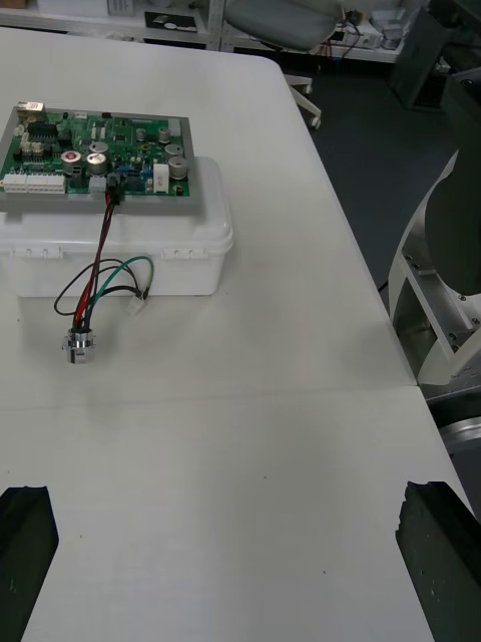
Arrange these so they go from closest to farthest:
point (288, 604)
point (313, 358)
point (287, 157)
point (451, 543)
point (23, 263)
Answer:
point (451, 543), point (288, 604), point (23, 263), point (313, 358), point (287, 157)

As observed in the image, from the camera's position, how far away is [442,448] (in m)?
0.426

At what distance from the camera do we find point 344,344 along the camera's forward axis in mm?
492

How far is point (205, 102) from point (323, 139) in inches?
62.27

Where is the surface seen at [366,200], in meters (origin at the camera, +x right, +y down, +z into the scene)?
(0.629, -0.583, 1.911)

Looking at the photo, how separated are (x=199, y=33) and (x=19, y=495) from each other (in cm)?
293.9

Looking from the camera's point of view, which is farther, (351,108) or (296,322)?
(351,108)

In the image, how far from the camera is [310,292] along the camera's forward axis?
0.537 metres

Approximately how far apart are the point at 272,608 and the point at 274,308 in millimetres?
316

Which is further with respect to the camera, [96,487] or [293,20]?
[293,20]

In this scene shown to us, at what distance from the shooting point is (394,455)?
41.3 centimetres

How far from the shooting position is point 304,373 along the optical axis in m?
0.457

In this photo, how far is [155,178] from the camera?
36.3 cm

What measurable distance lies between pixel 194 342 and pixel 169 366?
0.141 ft

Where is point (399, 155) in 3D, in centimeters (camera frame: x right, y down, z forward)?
(92.6, -93.5, 222.9)

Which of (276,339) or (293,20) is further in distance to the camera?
(293,20)

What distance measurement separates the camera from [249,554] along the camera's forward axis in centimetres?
33.7

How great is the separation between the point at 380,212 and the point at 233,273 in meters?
1.571

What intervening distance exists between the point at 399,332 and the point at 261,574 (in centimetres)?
32.9

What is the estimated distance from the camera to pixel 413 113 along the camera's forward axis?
102.62 inches

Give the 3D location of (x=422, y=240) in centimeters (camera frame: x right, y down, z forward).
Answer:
(20.2, -8.7, 42.7)

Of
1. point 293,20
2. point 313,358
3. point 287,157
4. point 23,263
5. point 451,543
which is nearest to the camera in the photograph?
point 451,543

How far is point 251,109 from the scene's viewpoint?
828 mm
